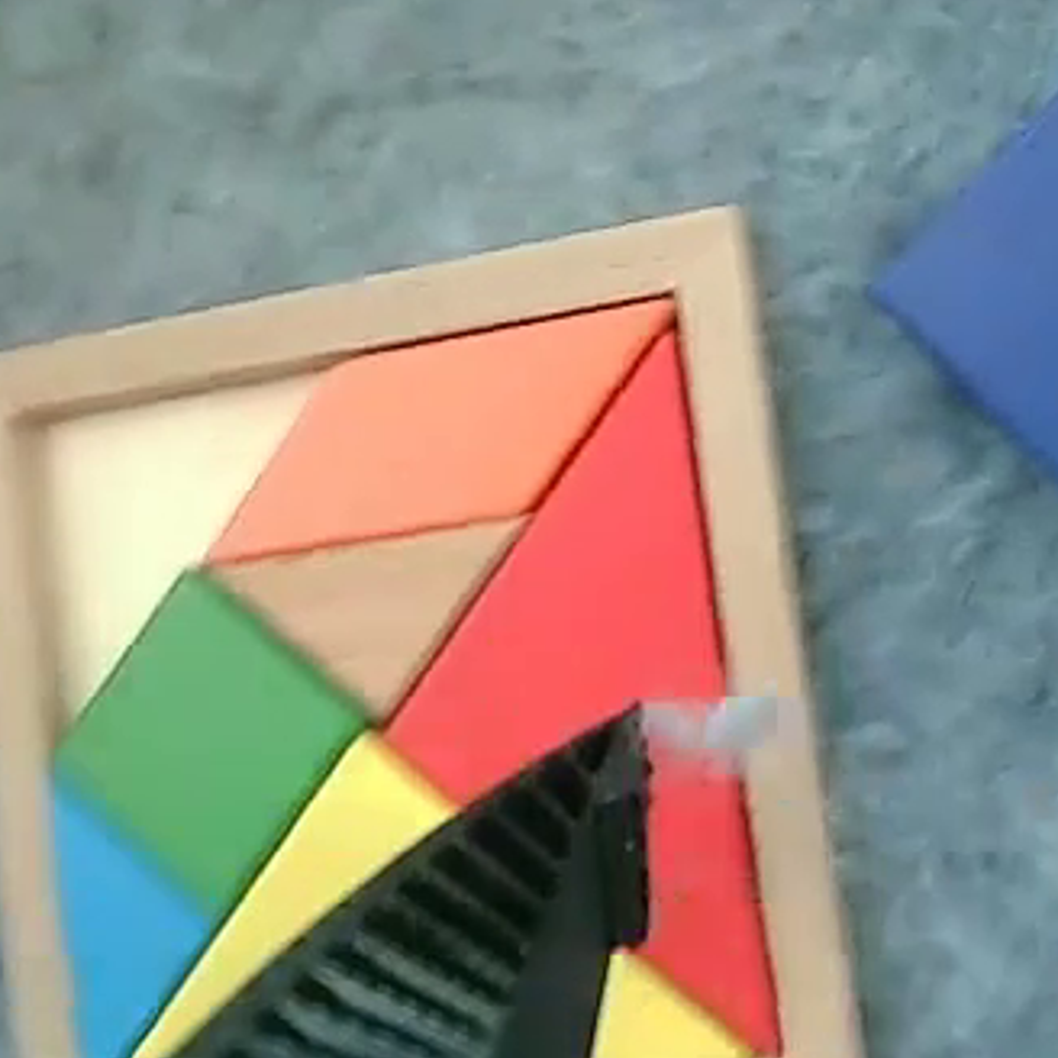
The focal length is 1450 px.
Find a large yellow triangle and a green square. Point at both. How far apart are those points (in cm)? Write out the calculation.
Large yellow triangle: pixel (372, 808), depth ≈ 20.0 cm
Green square: pixel (214, 733), depth ≈ 20.6 cm
Difference across the image ≈ 2.5 cm
Depth difference = 20.6 - 20.0 = 0.6 cm
Total distance = √(difference across the image² + depth difference²) = √(2.5² + 0.6²) = 2.6 cm
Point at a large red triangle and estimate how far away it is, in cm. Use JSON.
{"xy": [591, 620], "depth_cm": 19.5}
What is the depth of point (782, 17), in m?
0.20
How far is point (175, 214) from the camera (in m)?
0.22
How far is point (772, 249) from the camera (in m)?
0.20
